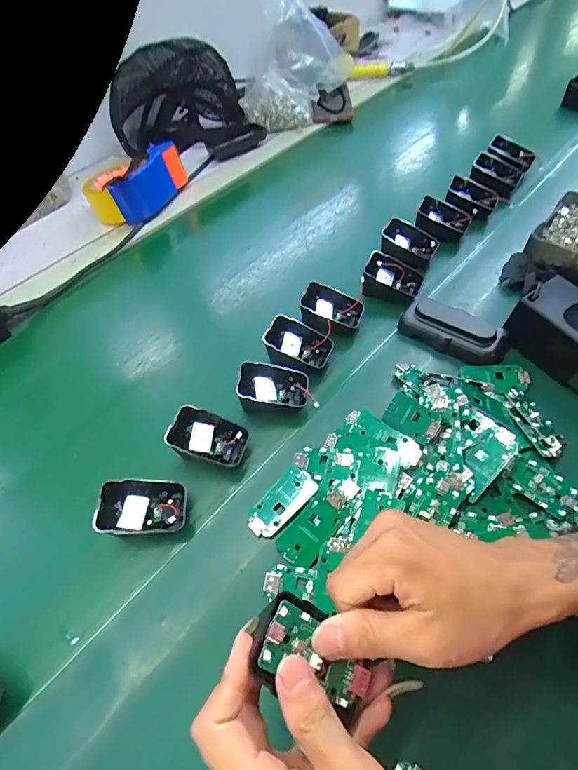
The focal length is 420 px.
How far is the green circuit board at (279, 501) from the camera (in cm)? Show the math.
Edges: (308, 473), (254, 534)
Real size ≈ 6.9 cm
Apparent size = √((308 − 254)² + (534 − 473)²) = 81 px
Depth = focal length × real size / apparent size = 420 × 6.9 / 81 = 35.8 cm
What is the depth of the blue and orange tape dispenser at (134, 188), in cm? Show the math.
Edges: (94, 212), (183, 166)
Real size ≈ 15.8 cm
Apparent size = √((183 − 94)² + (212 − 166)²) = 100 px
Depth = focal length × real size / apparent size = 420 × 15.8 / 100 = 66.4 cm
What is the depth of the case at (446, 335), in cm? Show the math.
Edges: (405, 310), (504, 356)
Real size ≈ 11.6 cm
Apparent size = √((504 − 405)² + (356 − 310)²) = 109 px
Depth = focal length × real size / apparent size = 420 × 11.6 / 109 = 44.7 cm
